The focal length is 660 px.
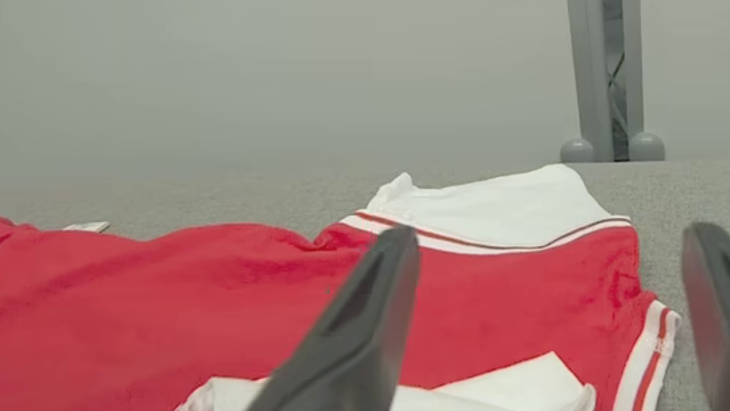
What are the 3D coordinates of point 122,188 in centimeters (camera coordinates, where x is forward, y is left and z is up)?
(54.8, 17.4, 1.3)

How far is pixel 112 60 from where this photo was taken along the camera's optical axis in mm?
837

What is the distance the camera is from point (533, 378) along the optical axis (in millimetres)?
230

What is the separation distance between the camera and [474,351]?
0.856 ft

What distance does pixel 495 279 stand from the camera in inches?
11.45

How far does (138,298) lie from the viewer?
1.189 feet

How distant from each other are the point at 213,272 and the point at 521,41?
1.396 feet

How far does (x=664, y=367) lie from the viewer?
23.1cm

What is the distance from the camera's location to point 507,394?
227 mm

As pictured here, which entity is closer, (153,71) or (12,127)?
(153,71)

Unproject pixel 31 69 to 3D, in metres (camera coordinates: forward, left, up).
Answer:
(0.882, 0.380, 0.161)

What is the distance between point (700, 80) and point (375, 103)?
0.354 m

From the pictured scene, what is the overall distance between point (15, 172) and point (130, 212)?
571 millimetres

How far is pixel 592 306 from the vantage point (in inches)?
10.31

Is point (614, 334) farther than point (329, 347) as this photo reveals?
Yes

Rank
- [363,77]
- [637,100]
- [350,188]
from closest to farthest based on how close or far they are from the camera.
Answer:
[350,188], [637,100], [363,77]

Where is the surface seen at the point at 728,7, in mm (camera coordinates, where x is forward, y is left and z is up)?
(559, -341, 191)

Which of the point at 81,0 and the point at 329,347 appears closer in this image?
the point at 329,347

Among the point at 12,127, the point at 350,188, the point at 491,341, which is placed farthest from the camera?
the point at 12,127

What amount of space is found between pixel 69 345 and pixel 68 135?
2.069 feet

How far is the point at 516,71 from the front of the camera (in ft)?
2.211

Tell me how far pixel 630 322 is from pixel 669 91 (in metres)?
0.462

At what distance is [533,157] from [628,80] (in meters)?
0.138
